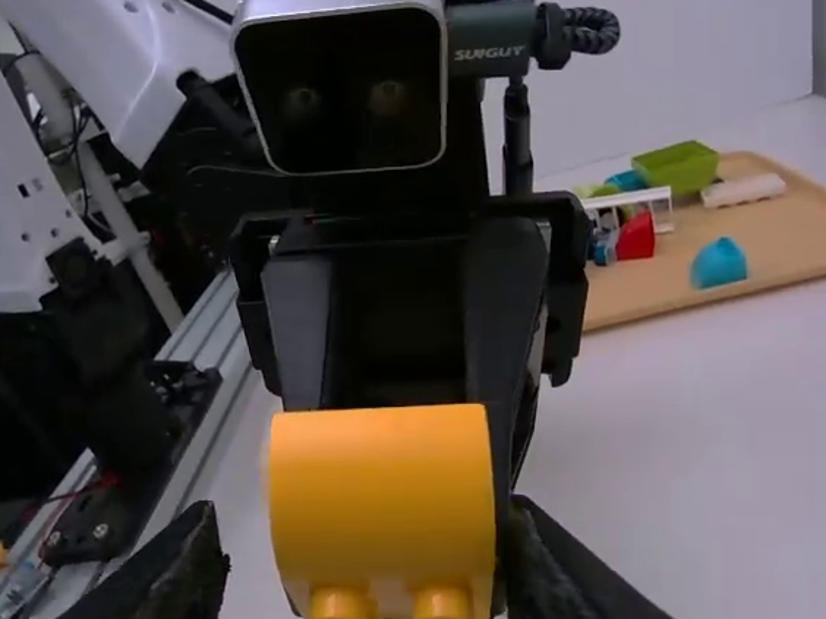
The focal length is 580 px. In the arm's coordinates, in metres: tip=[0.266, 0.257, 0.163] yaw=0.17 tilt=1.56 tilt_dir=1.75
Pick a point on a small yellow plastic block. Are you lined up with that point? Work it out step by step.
Small yellow plastic block: pixel (381, 492)
Going straight down, the gripper lands at: (363, 530)
Gap right in the image ≈ 0.009 m
Gap up in the image ≈ -0.010 m, ignoring height (the point only appears above the landing spot because of the viewpoint)
Image right, in the arm's axes = (cos(yaw), sin(yaw)) = (cos(0.17), sin(0.17)) = (0.986, 0.169)
Image up, in the arm's axes = (-sin(yaw), cos(yaw)) = (-0.169, 0.986)
Move = gap right × image right + gap up × image up = 0.009 × (0.986, 0.169) + (-0.010) × (-0.169, 0.986) = (0.011, -0.008) m
Goal = tip + move = (0.266, 0.257) + (0.011, -0.008) = (0.277, 0.249) m
Distance to move = √(0.011² + (-0.008)²) = 0.014 m
Lined up (within 0.02 m)? 0.014 < 0.02, so yes
